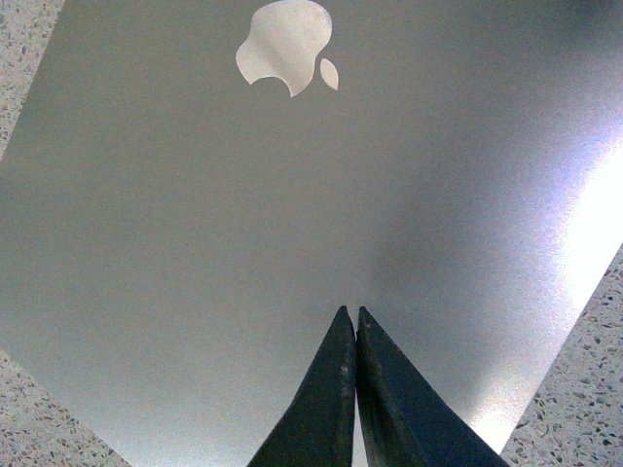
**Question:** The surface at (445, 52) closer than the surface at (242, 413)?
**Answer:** Yep.

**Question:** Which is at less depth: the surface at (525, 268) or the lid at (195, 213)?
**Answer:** The surface at (525, 268).

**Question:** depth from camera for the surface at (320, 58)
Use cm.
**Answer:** 11.9 centimetres.

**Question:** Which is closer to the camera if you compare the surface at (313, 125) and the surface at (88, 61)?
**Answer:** The surface at (313, 125).

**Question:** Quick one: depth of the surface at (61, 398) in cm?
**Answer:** 16.6 centimetres.

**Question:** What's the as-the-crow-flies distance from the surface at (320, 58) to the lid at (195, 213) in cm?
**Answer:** 6.5 centimetres.

